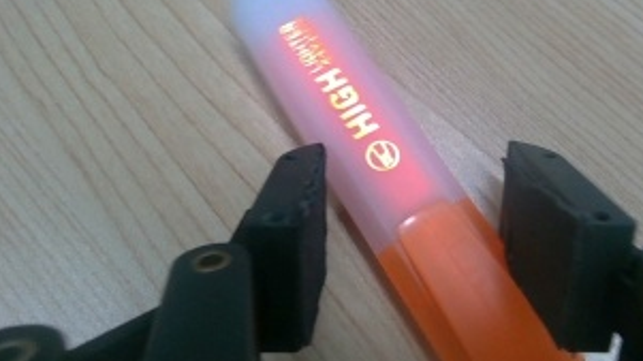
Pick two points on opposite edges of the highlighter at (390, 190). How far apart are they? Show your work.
True span ≈ 2.4 cm
Opposite edges: (352, 217), (438, 158)
Span in pixels = √((438 - 352)² + (217 - 158)²) = 104 px
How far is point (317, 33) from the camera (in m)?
0.120
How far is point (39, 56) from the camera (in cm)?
13.5
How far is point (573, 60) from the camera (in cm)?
12.6
